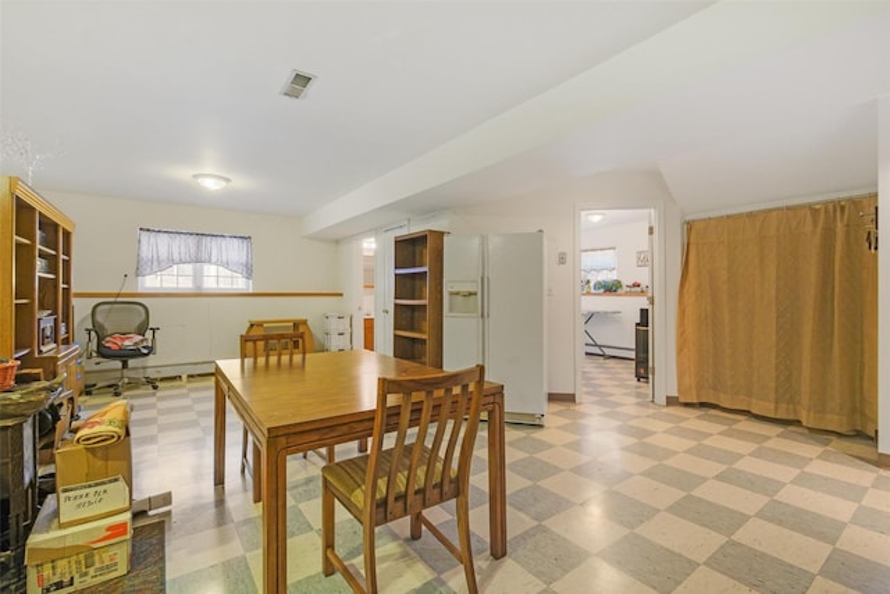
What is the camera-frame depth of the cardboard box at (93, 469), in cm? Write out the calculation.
Opposite edges: (55, 465), (132, 465)
Real span parallel to the image plane ≈ 31.6 cm
Apparent span = 132 − 55 = 77 px
Focal length ≈ 400 px
Distance = focal length × real span / apparent span = 400 × 31.6 / 77 = 164.2 cm
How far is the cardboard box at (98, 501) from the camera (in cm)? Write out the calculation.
Opposite edges: (57, 507), (131, 492)
Real span parallel to the image plane ≈ 30.2 cm
Apparent span = √((131 − 57)² + (507 − 492)²) = 76 px
Distance = focal length × real span / apparent span = 400 × 30.2 / 76 = 158.9 cm
